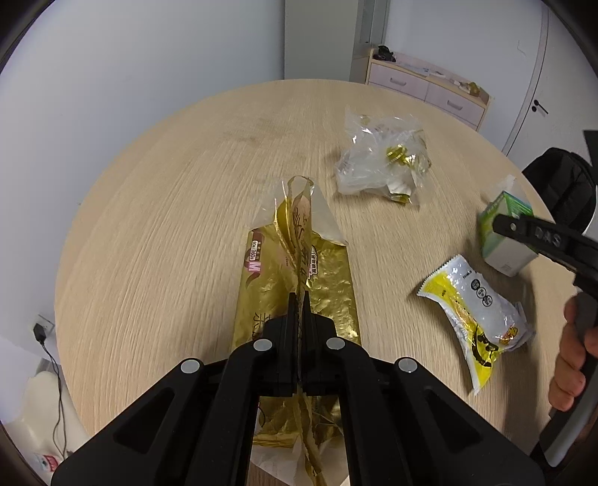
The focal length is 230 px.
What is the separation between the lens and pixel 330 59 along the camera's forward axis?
85.6 centimetres

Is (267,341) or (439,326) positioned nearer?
(267,341)

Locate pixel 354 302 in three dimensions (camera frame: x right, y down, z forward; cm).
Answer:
(3.8, 3.7, 14.5)

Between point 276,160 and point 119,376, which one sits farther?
point 276,160

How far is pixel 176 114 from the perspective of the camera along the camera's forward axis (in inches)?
14.35

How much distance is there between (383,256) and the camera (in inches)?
7.11

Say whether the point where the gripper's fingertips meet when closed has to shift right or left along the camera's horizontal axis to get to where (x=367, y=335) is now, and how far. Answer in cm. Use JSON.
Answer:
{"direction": "right", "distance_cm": 4.9}

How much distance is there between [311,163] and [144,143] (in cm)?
29.3

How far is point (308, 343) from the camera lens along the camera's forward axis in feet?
0.273

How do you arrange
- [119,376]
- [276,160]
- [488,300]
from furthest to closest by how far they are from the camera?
[276,160]
[488,300]
[119,376]

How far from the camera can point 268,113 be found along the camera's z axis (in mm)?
338

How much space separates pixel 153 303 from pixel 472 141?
0.600m

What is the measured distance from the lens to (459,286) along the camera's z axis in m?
0.157

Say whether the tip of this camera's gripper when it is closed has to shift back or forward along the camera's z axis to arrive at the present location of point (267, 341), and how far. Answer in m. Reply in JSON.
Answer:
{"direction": "back", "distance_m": 0.051}

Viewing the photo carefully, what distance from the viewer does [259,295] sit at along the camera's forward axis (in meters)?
0.127

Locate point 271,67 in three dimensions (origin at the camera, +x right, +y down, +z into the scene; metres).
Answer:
(-0.136, -0.978, 0.980)

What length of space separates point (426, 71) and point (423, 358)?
1.752 m

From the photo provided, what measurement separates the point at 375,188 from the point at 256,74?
3.718 ft

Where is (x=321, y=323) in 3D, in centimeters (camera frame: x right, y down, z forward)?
(1.1, 3.3, 9.4)

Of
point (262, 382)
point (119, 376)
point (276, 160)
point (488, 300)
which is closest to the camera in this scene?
point (262, 382)

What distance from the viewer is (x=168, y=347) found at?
0.133 metres

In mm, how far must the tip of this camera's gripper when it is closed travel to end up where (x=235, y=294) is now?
53

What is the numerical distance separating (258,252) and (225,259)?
0.050 m

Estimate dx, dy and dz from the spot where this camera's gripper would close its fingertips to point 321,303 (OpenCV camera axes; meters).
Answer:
(0.016, 0.002, 0.012)

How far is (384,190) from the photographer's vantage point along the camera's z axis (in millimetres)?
200

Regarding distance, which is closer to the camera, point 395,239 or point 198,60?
point 395,239

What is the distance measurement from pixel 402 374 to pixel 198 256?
0.168m
